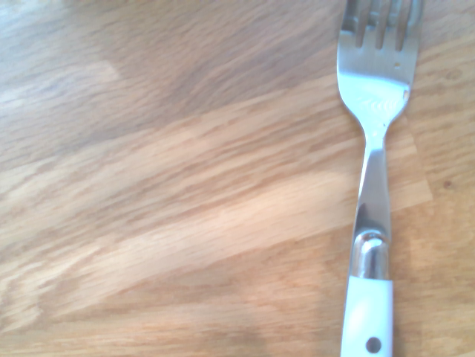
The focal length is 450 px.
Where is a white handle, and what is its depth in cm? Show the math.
Position in the image: (368, 309)
Edges: (344, 316), (392, 316)
Apparent size = 392 - 344 = 48 px
True size: about 1.4 cm
Depth = focal length * true size / apparent size = 450 * 1.4 / 48 = 13.1 cm
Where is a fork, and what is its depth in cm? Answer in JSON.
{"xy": [375, 76], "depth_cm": 15.0}
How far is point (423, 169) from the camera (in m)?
0.151
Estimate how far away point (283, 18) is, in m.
0.152
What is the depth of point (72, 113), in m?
0.148
